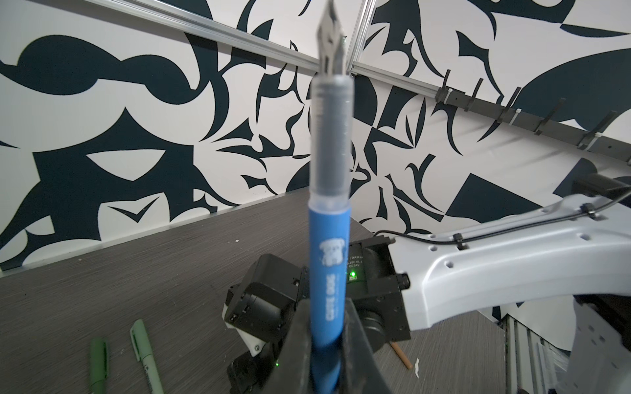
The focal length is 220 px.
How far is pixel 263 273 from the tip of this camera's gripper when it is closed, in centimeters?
12.0

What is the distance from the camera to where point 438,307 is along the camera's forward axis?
182mm

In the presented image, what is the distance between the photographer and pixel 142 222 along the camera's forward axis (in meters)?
0.501

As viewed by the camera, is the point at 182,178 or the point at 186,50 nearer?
the point at 186,50

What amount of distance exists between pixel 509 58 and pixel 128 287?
2.984ft

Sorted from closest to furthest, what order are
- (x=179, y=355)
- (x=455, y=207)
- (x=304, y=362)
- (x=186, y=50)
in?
(x=304, y=362), (x=179, y=355), (x=186, y=50), (x=455, y=207)

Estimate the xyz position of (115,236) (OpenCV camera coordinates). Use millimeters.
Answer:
(-447, 98, 472)

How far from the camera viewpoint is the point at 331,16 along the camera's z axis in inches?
1.72

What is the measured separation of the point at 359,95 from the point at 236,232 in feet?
1.901

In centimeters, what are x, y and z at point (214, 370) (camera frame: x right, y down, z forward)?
(-16.2, 25.2, 32.5)

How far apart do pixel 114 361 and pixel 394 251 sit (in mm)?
403

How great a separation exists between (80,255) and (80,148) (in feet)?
0.601

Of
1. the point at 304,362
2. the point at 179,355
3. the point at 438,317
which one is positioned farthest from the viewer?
the point at 179,355

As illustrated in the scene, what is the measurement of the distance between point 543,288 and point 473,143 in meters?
0.510

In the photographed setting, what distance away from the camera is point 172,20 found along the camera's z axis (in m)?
0.366

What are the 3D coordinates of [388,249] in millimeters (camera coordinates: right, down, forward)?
(62, 55, 212)

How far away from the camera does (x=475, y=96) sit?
54.8 cm

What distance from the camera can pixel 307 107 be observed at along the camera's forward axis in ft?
2.403

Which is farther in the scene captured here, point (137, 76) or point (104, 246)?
point (104, 246)

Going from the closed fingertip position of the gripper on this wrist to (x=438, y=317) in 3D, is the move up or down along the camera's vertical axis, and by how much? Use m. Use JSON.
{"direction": "down", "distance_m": 0.051}

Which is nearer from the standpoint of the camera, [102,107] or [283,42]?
[102,107]

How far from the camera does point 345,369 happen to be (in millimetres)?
57

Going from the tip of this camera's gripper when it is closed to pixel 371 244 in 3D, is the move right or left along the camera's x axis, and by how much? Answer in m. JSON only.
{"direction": "right", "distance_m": 0.049}

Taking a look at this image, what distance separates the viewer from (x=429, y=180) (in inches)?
26.74

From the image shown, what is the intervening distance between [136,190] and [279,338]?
45.8 centimetres

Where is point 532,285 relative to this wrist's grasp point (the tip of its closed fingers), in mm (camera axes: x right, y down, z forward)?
(168, 22, 83)

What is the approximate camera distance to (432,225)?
69.5cm
